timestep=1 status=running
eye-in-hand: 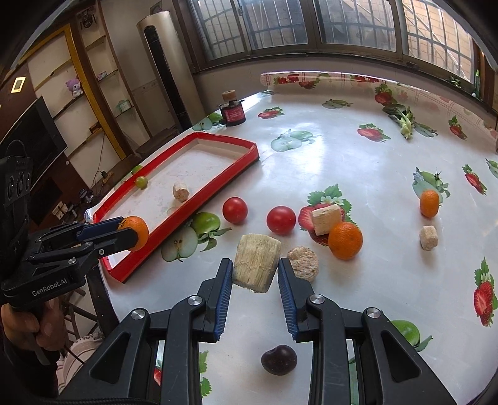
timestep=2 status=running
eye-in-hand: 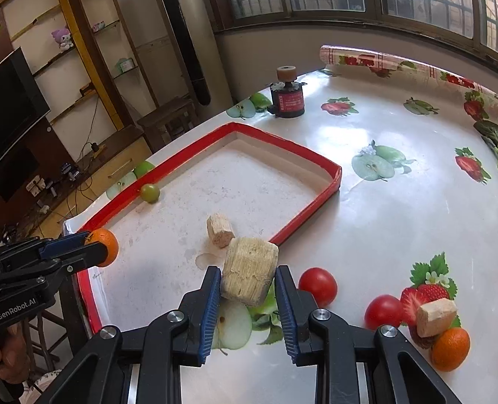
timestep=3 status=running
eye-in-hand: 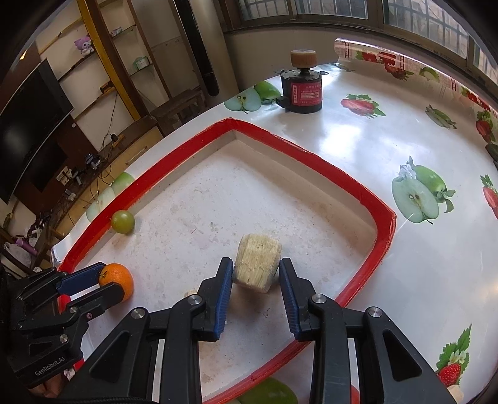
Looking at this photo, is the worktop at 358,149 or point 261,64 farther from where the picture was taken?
point 261,64
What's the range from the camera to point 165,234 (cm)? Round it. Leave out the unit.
17
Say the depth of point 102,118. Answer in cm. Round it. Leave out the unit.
123
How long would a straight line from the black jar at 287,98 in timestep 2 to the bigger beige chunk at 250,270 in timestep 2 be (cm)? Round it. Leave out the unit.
34
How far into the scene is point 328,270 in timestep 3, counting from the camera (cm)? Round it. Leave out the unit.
12
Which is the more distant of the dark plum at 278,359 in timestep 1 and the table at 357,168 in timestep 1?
table
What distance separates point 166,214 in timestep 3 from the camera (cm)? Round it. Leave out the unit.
18
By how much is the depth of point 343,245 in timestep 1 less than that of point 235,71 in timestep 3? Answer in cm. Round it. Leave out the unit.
146
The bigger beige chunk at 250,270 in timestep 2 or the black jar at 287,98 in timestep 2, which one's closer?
bigger beige chunk
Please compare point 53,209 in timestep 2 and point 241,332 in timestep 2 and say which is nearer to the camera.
point 241,332 in timestep 2
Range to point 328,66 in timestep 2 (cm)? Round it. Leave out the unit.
53
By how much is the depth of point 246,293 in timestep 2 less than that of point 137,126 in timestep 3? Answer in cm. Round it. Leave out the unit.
132
